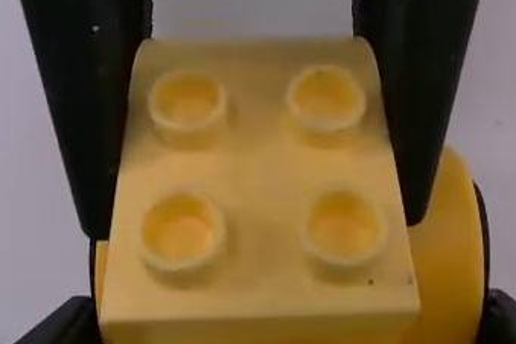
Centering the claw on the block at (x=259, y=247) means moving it 0.3 cm left and 3.2 cm up.
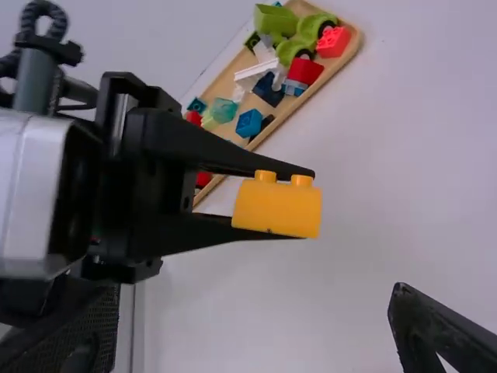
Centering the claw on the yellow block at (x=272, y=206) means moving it 0.8 cm right and 1.3 cm up.
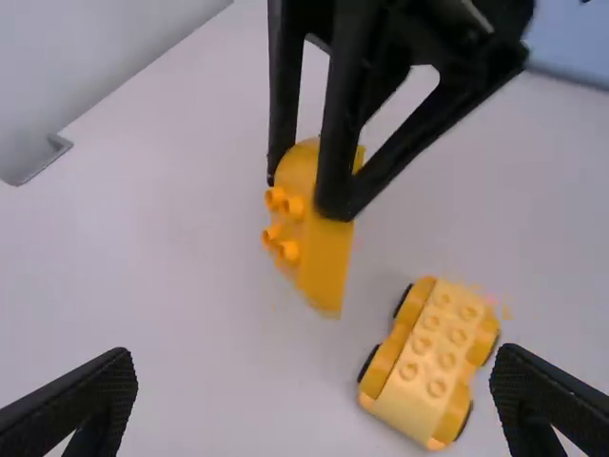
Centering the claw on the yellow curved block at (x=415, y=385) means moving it 5.3 cm right and 8.4 cm down.
